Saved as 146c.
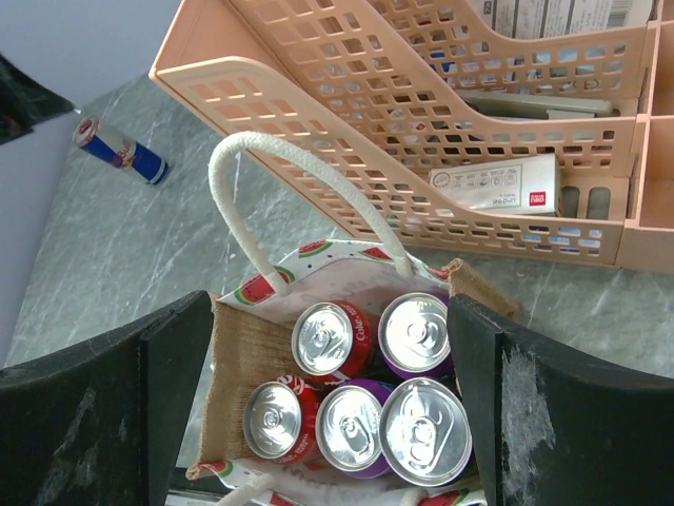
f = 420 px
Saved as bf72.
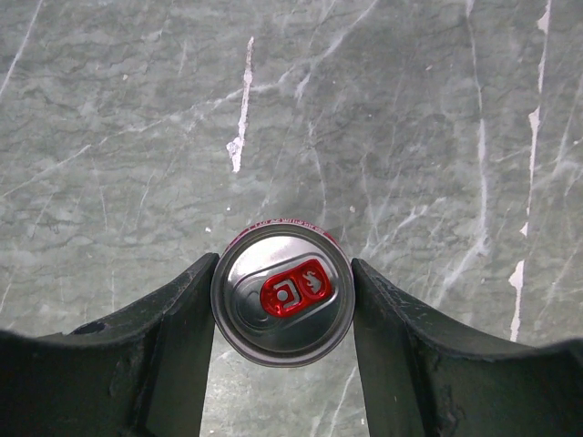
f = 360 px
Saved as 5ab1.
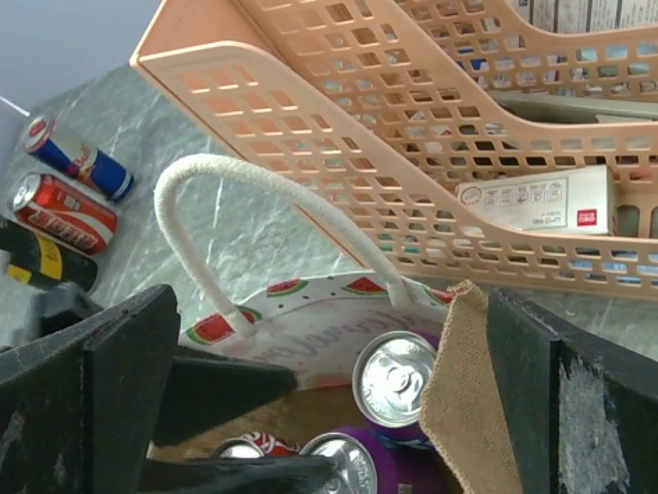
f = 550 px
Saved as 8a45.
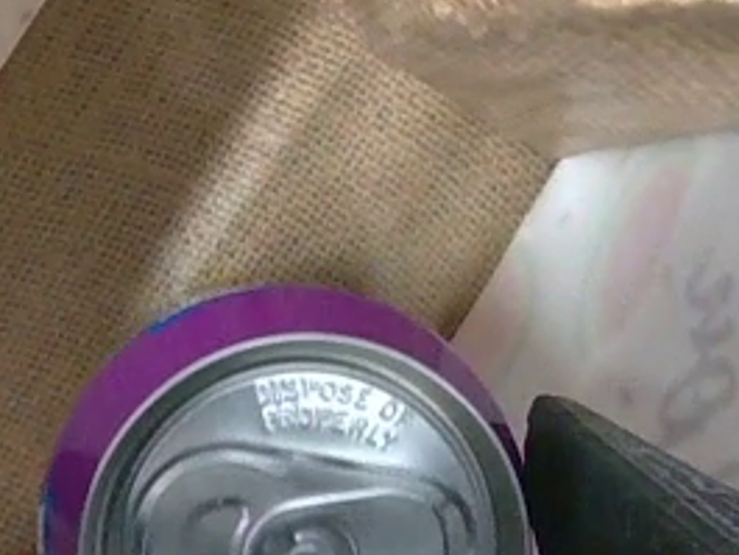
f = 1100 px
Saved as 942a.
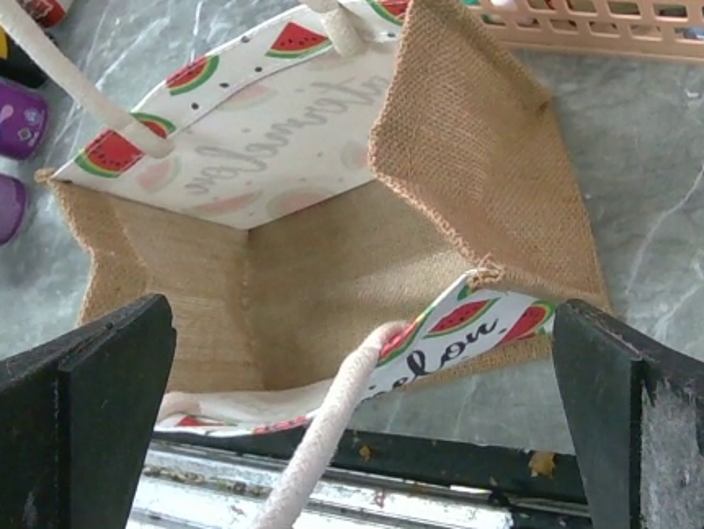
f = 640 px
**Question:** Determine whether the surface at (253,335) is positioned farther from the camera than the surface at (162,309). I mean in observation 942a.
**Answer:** yes

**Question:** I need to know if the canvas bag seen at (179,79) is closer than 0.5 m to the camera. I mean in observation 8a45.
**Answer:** yes

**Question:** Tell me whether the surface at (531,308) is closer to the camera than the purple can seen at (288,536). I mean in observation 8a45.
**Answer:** no

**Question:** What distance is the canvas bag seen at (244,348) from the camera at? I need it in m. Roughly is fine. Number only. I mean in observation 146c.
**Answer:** 0.34

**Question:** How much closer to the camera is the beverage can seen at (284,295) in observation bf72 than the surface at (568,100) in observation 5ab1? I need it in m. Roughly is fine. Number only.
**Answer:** 0.29

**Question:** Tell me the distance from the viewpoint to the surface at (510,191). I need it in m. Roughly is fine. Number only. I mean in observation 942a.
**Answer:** 0.29

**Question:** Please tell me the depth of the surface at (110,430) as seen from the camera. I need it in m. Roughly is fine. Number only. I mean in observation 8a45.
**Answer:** 0.13

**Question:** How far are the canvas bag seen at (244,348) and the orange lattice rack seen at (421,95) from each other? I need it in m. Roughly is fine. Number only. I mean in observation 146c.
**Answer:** 0.25

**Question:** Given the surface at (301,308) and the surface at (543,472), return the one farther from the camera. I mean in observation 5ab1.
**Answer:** surface at (301,308)

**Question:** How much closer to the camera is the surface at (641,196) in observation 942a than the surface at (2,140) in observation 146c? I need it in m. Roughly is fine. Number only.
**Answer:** 0.16

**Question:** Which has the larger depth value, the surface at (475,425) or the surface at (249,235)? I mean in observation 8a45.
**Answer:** surface at (249,235)

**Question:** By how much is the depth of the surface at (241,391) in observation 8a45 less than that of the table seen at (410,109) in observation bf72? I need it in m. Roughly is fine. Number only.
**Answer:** 0.14

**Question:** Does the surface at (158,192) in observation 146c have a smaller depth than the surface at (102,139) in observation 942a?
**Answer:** no

